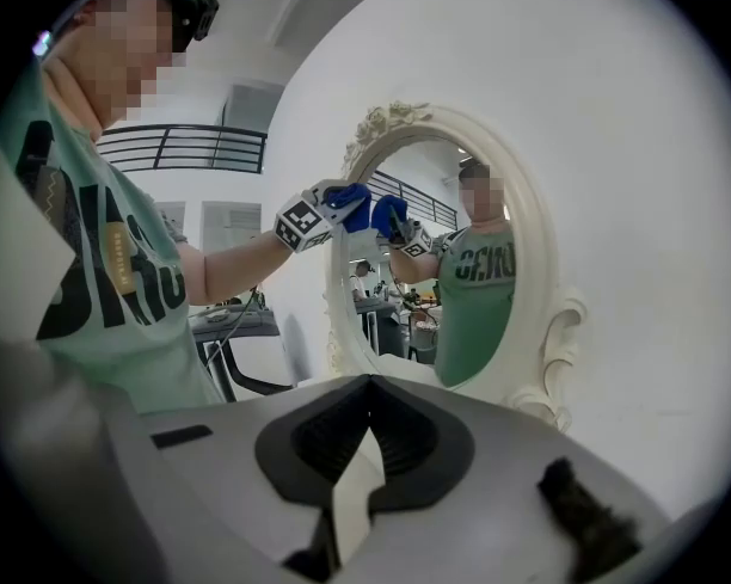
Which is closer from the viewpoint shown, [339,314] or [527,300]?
[527,300]

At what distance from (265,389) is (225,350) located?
0.871ft

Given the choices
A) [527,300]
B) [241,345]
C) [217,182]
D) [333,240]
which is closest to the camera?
[527,300]

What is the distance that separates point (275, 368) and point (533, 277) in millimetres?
992

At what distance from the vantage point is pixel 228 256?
33.3cm

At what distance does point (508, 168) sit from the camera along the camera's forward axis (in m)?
0.163

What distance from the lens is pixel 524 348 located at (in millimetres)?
175

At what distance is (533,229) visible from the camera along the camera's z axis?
0.512 feet

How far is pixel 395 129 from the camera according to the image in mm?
289

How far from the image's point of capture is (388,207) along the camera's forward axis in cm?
39.0

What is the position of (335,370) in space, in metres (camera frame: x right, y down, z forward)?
(-0.104, 0.269, 0.585)

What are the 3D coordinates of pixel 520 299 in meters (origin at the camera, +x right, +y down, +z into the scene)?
(0.187, 0.010, 0.178)

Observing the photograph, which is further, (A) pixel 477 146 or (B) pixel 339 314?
(B) pixel 339 314

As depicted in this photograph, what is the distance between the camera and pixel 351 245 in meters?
0.535

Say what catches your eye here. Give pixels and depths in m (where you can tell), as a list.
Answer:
- mirror (397, 323)
- cloth (349, 200): 0.339 m

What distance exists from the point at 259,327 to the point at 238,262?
569 mm

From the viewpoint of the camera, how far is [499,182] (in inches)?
6.94

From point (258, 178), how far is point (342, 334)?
262.2 cm
